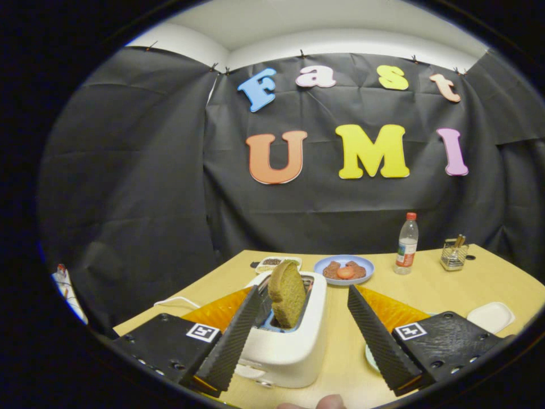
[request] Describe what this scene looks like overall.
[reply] A gripper with two dark, ridged fingers reaches over a light wooden table, where a slice of bread stands up in a white toaster. Behind the toaster are a plate of food and a clear bottle with a red cap. Large colourful letters hang on a black curtain at the back.
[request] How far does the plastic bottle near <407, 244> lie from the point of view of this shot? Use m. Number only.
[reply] 0.432
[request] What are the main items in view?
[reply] Toaster, bread, plate of food, bottle, table, colourful letters, black curtain, gripper
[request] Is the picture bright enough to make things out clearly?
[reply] Yes, it's well lit
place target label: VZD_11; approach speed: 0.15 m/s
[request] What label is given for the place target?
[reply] VZD_11
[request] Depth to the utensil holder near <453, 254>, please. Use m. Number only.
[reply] 0.348
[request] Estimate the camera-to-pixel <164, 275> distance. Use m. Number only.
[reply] 0.662
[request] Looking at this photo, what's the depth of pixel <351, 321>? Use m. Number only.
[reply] 0.294
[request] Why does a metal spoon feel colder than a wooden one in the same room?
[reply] Metal conducts heat away from your hand faster than wood does.
